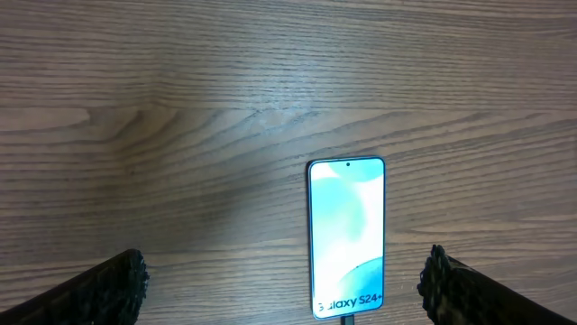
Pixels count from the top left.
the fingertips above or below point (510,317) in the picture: above
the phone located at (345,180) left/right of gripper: right
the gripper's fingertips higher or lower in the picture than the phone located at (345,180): lower
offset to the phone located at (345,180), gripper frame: right: 5.2 cm / down: 6.1 cm / forward: 16.6 cm
